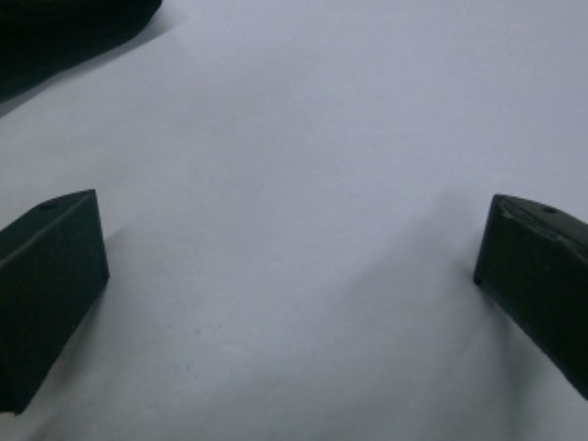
Which has the larger distance to the camera, the spot at column 70, row 252 or the spot at column 313, row 28?
The spot at column 313, row 28

Where along the depth axis is the spot at column 265, row 111, counting from the camera? Round it.
Approximately 0.12m

which of the spot at column 447, row 74 and the spot at column 26, row 414 does the camera see from farther away
The spot at column 447, row 74

Is the spot at column 397, row 340 nearer than 0.05m to the camera or not?
Nope

The spot at column 548, row 67 is how far from the camera? Round it.
Approximately 0.14m

